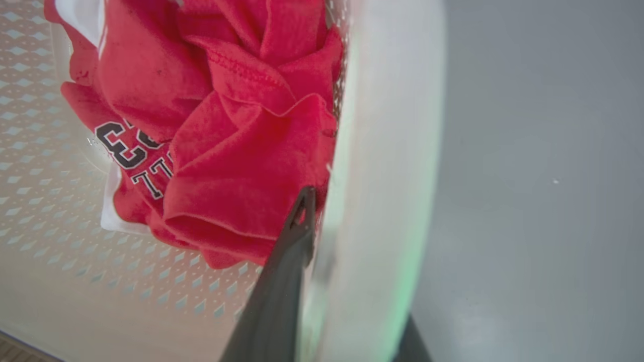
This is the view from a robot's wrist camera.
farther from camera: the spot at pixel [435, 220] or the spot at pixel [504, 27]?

the spot at pixel [435, 220]

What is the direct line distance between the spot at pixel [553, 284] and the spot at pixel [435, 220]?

13.0 cm

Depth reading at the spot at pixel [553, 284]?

22.3 cm

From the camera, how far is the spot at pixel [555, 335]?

23.6 cm

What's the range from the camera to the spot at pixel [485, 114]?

19.3 cm

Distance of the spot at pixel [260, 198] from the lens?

13.4 cm

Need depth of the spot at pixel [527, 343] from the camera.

24.1 cm

